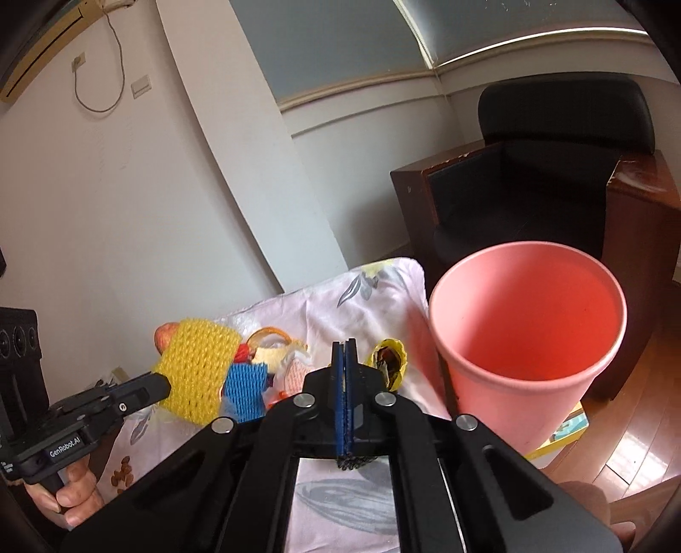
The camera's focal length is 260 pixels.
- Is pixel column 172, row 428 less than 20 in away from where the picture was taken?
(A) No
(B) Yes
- B
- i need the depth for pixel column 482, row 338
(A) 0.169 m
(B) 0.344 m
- B
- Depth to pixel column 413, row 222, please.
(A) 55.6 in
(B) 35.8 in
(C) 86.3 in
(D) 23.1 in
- B
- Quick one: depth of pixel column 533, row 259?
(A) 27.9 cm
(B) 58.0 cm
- A
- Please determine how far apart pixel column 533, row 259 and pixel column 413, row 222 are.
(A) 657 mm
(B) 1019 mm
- A
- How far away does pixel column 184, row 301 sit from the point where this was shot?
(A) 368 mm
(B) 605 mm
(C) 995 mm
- C
